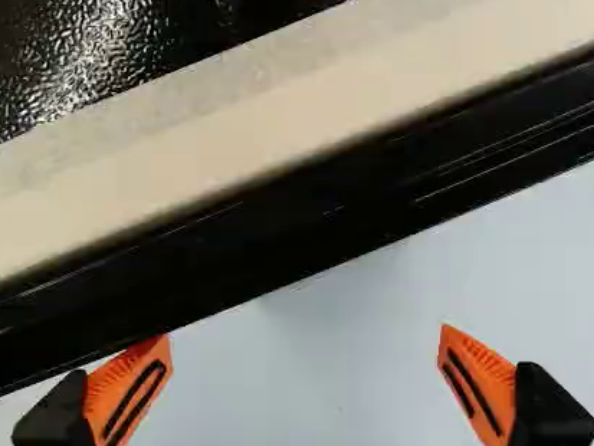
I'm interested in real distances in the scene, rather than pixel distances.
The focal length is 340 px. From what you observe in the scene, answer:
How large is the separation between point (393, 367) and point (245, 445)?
0.432m

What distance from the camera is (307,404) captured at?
0.834 metres

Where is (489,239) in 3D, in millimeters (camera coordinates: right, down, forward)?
(519, 48, 913)

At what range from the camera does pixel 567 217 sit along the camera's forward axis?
0.911 metres

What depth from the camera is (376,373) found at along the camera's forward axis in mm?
851

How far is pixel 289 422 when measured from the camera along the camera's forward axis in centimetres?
82.8

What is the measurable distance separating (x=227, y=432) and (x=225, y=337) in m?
0.242

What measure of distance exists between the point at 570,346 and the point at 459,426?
0.366 metres

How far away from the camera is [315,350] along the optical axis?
0.859 meters

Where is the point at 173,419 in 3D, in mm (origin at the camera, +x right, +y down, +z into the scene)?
(-320, 511, 838)

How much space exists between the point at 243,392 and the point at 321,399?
202 millimetres

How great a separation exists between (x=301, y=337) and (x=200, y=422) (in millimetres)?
340

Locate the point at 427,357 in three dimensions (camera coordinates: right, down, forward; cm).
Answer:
(34.4, 35.5, 85.8)

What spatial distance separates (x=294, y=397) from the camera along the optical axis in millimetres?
839

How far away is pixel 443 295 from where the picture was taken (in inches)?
35.04

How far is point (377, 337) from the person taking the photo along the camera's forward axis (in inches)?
34.13

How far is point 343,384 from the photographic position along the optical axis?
0.846 meters
